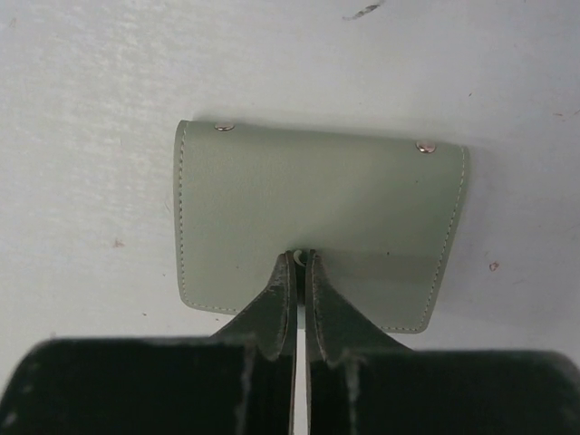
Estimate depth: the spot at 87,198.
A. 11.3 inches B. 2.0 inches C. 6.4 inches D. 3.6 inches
C. 6.4 inches
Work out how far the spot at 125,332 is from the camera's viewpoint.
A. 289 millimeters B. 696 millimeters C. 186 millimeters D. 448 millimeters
C. 186 millimeters
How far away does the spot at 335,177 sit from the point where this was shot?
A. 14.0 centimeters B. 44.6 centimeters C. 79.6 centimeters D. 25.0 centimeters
A. 14.0 centimeters
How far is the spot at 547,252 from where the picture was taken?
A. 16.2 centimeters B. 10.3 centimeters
A. 16.2 centimeters
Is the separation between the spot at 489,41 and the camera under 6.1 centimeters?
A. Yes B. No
B. No
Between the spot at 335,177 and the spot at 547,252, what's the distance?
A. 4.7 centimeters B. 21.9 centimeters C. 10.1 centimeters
C. 10.1 centimeters
